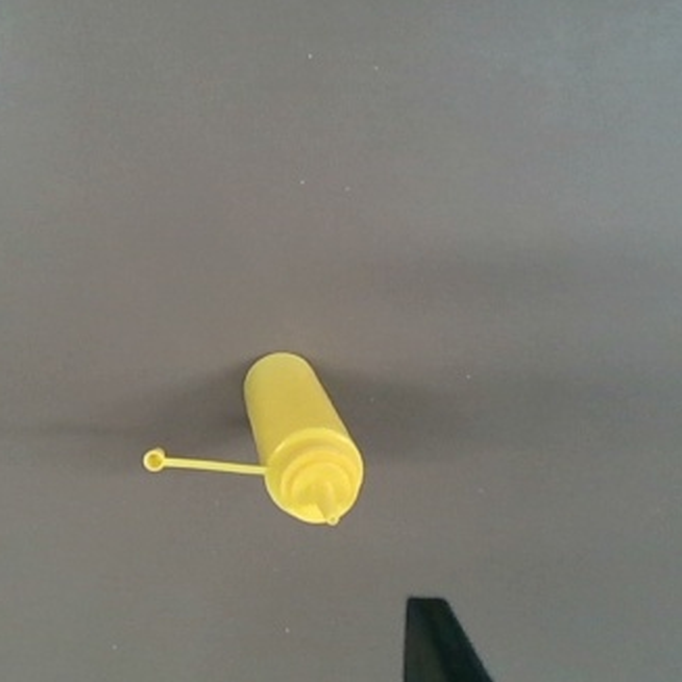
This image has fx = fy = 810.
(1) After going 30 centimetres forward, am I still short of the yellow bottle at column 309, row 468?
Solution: No
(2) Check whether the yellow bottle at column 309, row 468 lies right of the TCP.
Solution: Yes
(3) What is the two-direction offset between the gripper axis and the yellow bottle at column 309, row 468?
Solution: Right by 5.0 centimetres, down by 3.3 centimetres
